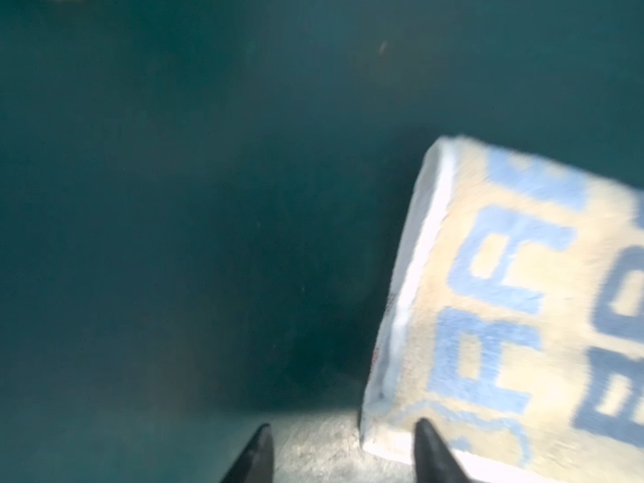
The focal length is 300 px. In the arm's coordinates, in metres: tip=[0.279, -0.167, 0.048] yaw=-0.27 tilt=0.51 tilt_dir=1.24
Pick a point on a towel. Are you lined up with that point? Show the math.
Towel: pixel (578, 335)
Spot straight below the gripper: (335, 385)
Error right in the image ≈ 0.102 m
Error up in the image ≈ 0.023 m
Image right, in the arm's axes = (cos(yaw), sin(yaw)) = (cos(-0.27), sin(-0.27)) = (0.964, -0.267)
Image up, in the arm's axes = (-sin(yaw), cos(yaw)) = (0.267, 0.964)
Move = error right × image right + error up × image up = 0.102 × (0.964, -0.267) + 0.023 × (0.267, 0.964) = (0.104, -0.005) m
Target = tip + move = (0.279, -0.167) + (0.104, -0.005) = (0.383, -0.172) m
Length of the move = √(0.104² + (-0.005)²) = 0.104 m
Lined up (within 0.02 m)? 0.104 ≥ 0.02, so no
